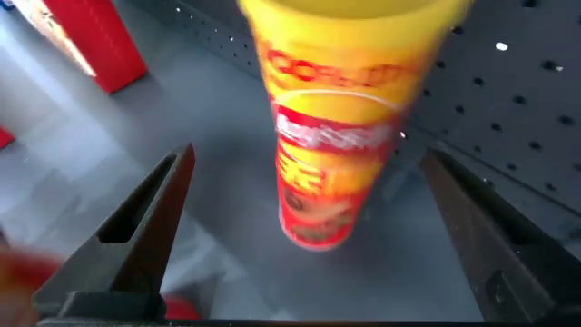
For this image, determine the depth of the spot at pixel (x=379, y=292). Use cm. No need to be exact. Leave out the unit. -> 23
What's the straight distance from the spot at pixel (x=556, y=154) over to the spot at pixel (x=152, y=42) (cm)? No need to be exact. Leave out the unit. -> 48
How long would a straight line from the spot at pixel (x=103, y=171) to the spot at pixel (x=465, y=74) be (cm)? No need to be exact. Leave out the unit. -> 35
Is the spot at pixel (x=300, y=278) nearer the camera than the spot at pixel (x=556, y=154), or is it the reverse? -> spot at pixel (x=556, y=154)
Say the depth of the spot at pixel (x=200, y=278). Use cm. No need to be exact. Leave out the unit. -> 25
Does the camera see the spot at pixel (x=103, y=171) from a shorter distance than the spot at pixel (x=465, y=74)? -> No.
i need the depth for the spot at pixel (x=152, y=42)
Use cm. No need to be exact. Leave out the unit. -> 44
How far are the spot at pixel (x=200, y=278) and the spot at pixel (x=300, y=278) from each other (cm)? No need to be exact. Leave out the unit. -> 9
